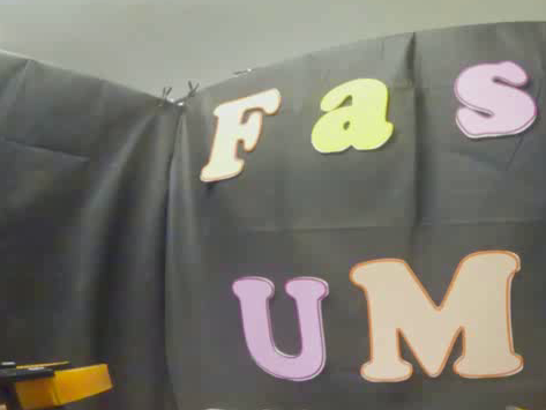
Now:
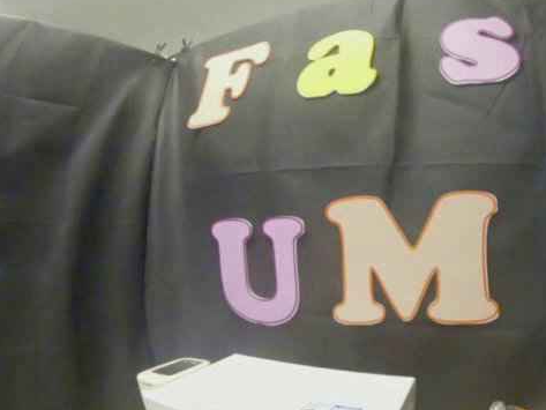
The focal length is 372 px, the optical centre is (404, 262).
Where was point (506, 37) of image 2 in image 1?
[520, 84]
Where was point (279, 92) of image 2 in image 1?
[294, 146]
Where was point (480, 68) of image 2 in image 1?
[497, 120]
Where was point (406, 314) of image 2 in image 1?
[433, 370]
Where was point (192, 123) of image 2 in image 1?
[204, 176]
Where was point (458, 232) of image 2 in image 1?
[483, 292]
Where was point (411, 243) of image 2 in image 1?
[436, 303]
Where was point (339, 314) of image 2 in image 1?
[367, 372]
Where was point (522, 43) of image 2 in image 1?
[536, 89]
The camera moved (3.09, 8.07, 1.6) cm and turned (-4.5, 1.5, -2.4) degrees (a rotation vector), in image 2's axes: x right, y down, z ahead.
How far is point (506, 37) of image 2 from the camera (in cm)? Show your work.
Same point in image 1: (520, 84)
Lens distortion: too large to triangulate
Depth ≈ 69.7 cm
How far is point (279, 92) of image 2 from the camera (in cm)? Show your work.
Same point in image 1: (294, 146)
Lens distortion: too large to triangulate
Depth ≈ 84.9 cm
